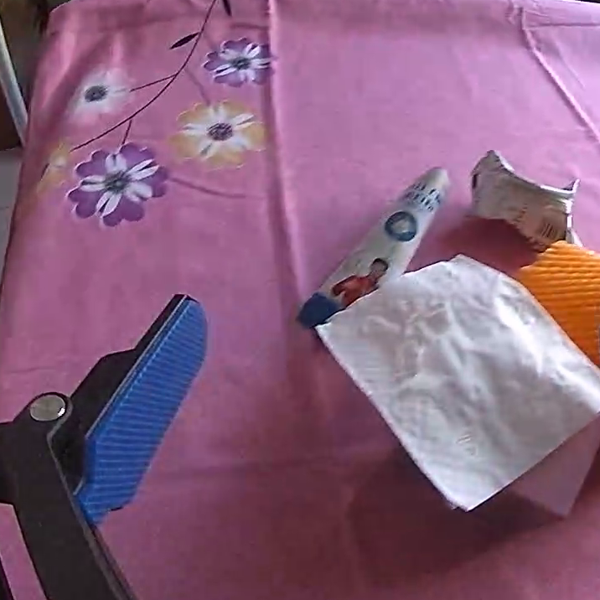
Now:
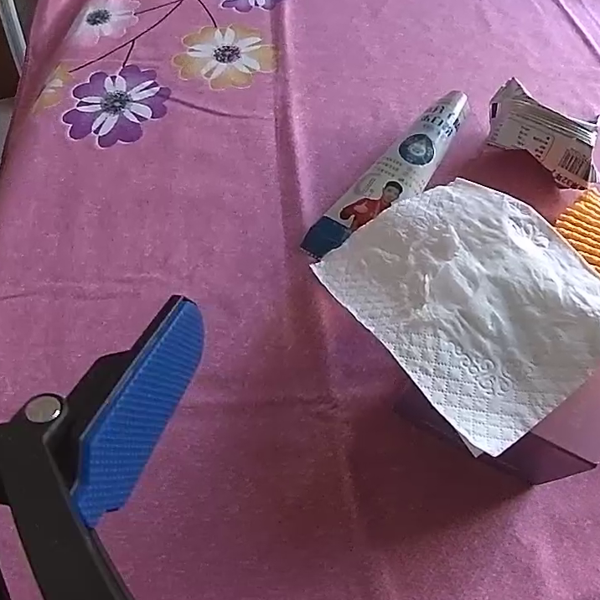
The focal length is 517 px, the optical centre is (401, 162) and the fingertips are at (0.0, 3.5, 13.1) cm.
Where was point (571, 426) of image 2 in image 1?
[546, 483]
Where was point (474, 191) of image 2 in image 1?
[472, 269]
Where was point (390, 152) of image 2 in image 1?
[376, 230]
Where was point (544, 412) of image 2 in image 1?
[519, 473]
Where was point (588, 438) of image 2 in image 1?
[562, 493]
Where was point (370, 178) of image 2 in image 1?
[358, 255]
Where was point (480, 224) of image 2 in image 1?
[473, 301]
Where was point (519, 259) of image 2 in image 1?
[504, 336]
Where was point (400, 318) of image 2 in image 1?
[394, 385]
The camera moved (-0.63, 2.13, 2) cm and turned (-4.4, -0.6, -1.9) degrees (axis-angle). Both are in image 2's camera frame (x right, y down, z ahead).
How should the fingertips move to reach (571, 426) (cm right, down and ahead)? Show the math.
Same point in image 1: (546, 483)
Lens distortion: significant, but it mostly cancels in the depth
With the camera's turn undone = (546, 483) rotated by (4.4, 0.6, 1.9) degrees = (536, 436)
Shift in x = 536 - 571 = -35 px
Pixels from centre = 536 - 401 = 135 px
Depth = (focal length · move right - pixels from centre · move ahead) / shift = (517 · (-0.63) - 135 · 2) / (-35) = (-325.71 - 270) / (-35) = -595.71 / (-35) = 17.0 cm
Right of the camera ≈ 6.5 cm
Down from the camera ≈ 10.0 cm
Offset = (right, down, depth) - fingertips = (6.5, 10.0, 17.0) - (0.0, 3.5, 13.1) = (6.5, 6.5, 3.9) cm
Between the fingers? no
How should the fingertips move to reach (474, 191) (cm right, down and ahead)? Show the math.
Same point in image 1: (472, 269)
Lens distortion: small
With the camera's turn undone = (472, 269) rotated by (4.4, 0.6, 1.9) degrees = (474, 231)
Shift in y = 231 - 191 = 40 px
Pixels from centre = 231 - 162 = 69 px
Depth = (focal length · move down - pixels from centre · move ahead) / shift = (517 · 2.13 - 69 · 2) / 40 = (1101.21 - 138) / 40 = 963.21 / 40 = 24.1 cm
Right of the camera = (x - centre x) · depth / focal length = (474 - 401) · 24.1 / 517 = 3.4 cm
Down from the camera = (y - centre y) · depth / focal length = (191 - 162) · 24.1 / 517 = 1.4 cm
Offset = (right, down, depth) - fingertips = (3.4, 1.4, 24.1) - (0.0, 3.5, 13.1) = (3.4, -2.1, 11.0) cm
Between the fingers? no
